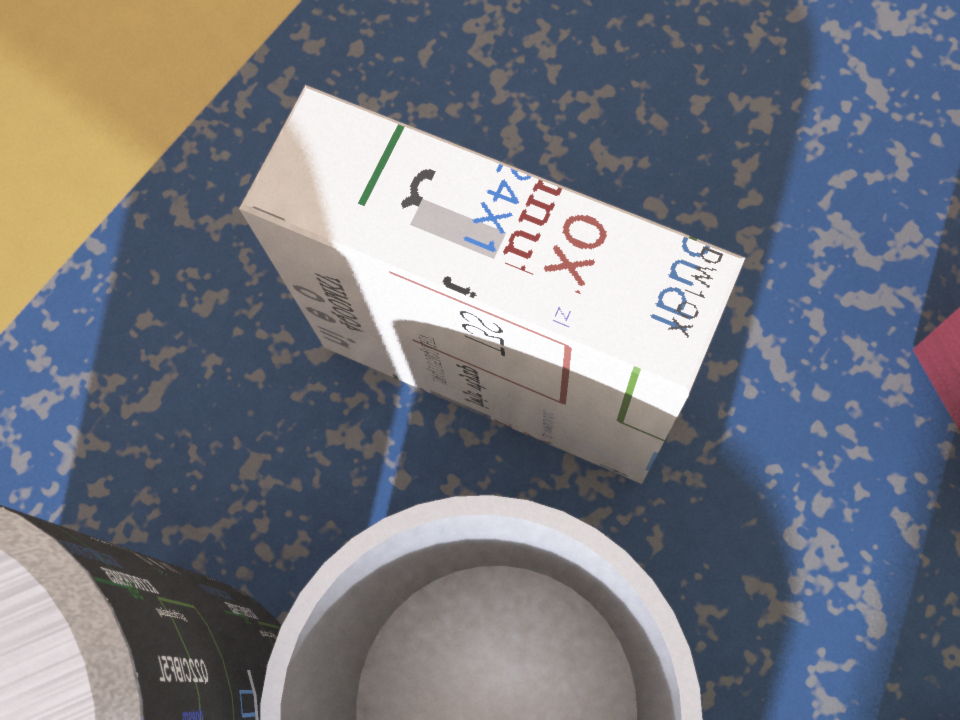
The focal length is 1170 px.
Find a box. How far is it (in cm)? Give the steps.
Location: (488, 281)
Edge pixels: (251, 186), (697, 372)
Span in the image = √((697 - 251)² + (372 - 186)²) = 483 px
Physical span ≈ 7.9 cm
Depth = focal length · physical span / span in the image = 1170 · 7.9 / 483 = 19.1 cm
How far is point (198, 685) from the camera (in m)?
0.165
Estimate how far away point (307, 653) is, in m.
0.187
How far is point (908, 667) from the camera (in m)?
0.249
